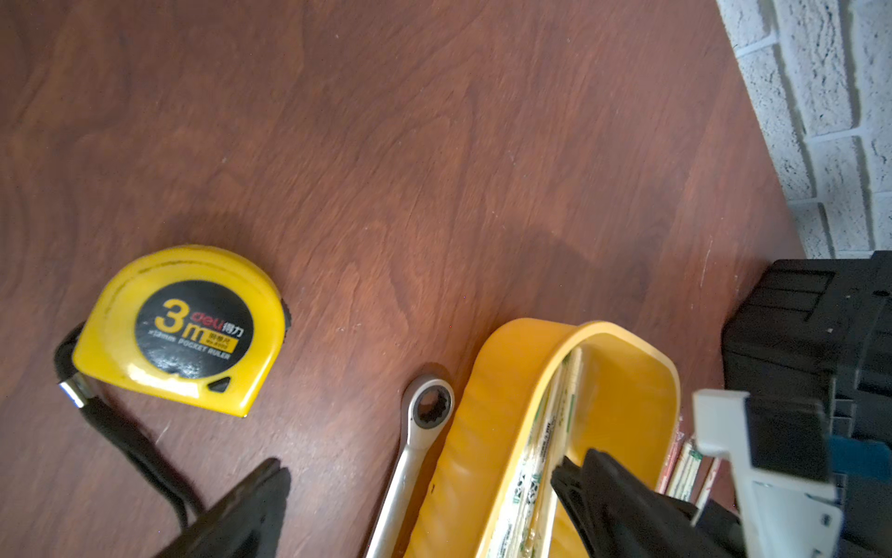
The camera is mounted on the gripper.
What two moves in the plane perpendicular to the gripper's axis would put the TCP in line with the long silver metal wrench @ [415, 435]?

left by 1.5 cm and down by 7.1 cm

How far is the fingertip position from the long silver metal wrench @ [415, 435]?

about 9.7 cm

